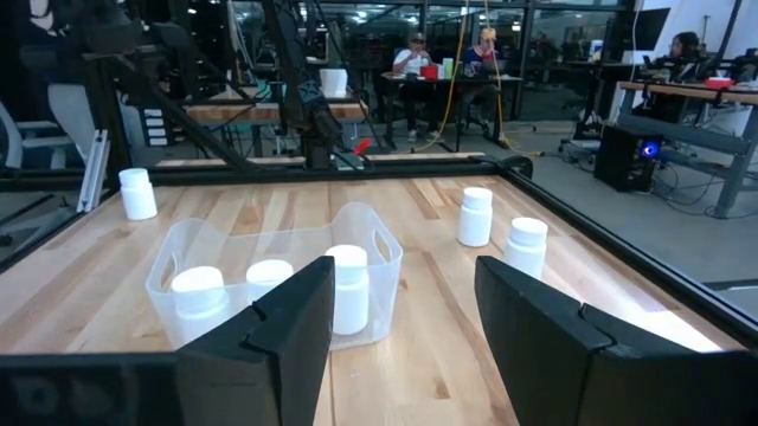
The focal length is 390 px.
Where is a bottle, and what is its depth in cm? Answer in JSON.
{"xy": [475, 225], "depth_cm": 49.8}
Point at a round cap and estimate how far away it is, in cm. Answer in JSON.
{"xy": [527, 228], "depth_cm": 39.4}
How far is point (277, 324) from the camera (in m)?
0.07
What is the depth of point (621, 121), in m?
3.34
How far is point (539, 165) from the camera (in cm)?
393.5
